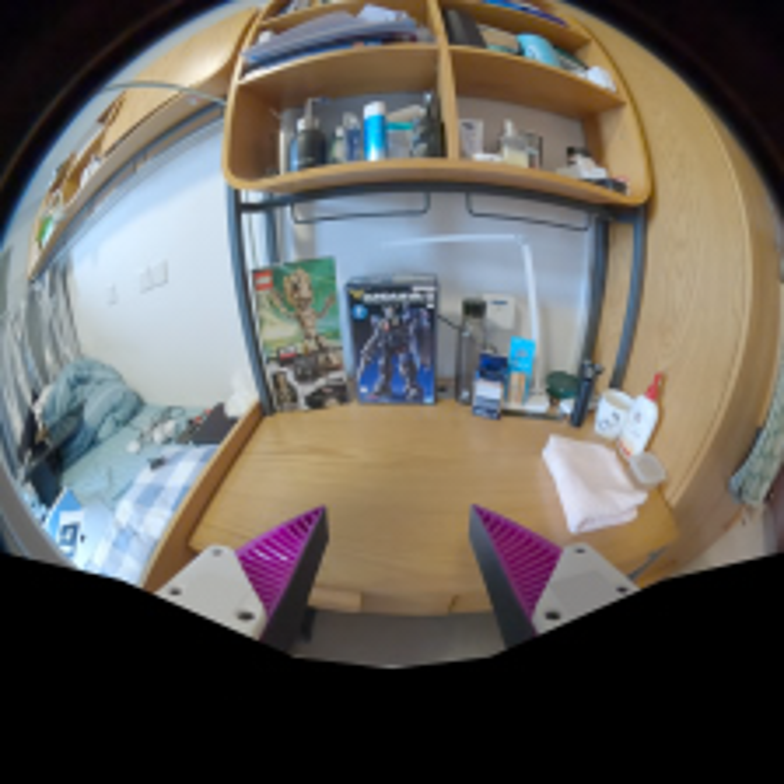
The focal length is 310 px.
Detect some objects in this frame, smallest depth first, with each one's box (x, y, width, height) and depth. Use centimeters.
1. white cloth: [542, 434, 106, 102], 41.9 cm
2. wooden shelf: [252, 158, 388, 48], 42.6 cm
3. white bottle with red cap: [616, 374, 46, 84], 47.8 cm
4. white cup: [595, 388, 39, 53], 56.0 cm
5. small blue box: [504, 336, 32, 70], 63.8 cm
6. blue robot model box: [346, 276, 92, 126], 64.5 cm
7. small blue box: [472, 354, 36, 66], 65.4 cm
8. dark glass bottle: [455, 298, 31, 108], 67.8 cm
9. white desk lamp: [385, 234, 165, 179], 70.8 cm

